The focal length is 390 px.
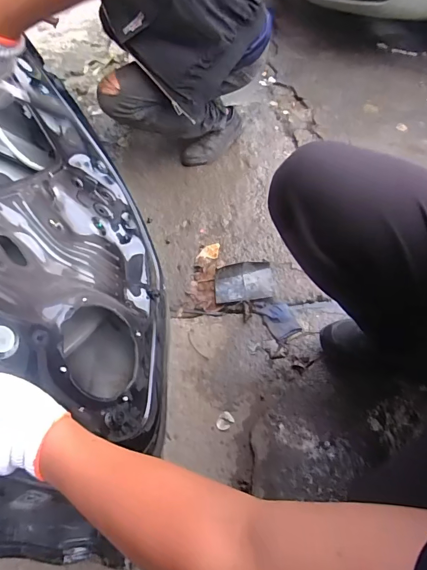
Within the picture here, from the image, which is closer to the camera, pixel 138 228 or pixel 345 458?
pixel 345 458

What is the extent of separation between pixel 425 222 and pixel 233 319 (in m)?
0.477

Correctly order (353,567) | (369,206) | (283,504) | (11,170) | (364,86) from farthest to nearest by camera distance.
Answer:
(364,86)
(11,170)
(369,206)
(283,504)
(353,567)

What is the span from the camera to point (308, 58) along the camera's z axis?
5.329ft

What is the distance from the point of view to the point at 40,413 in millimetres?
397

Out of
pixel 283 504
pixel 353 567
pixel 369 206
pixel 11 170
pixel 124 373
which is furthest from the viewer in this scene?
pixel 11 170

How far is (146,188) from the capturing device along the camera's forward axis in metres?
1.206

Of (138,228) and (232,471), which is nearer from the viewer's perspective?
(232,471)

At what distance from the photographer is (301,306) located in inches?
35.09

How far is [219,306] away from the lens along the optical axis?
913 millimetres

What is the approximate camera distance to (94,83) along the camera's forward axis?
1.812 meters

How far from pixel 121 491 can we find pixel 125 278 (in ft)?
1.548

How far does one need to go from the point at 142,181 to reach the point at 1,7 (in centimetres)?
93.4

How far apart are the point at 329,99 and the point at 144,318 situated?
1164 mm

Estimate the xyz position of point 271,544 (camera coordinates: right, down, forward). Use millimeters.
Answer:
(38, 171, 254)

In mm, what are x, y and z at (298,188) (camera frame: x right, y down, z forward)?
(107, -121, 493)

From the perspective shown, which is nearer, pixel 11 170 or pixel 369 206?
pixel 369 206

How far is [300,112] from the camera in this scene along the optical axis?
141.6 centimetres

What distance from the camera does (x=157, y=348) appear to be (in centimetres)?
69.9

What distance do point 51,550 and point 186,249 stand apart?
69.8 cm

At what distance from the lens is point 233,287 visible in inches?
37.03

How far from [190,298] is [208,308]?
0.051 meters

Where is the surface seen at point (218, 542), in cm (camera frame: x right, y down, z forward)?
(0.4, 17.9, 27.0)
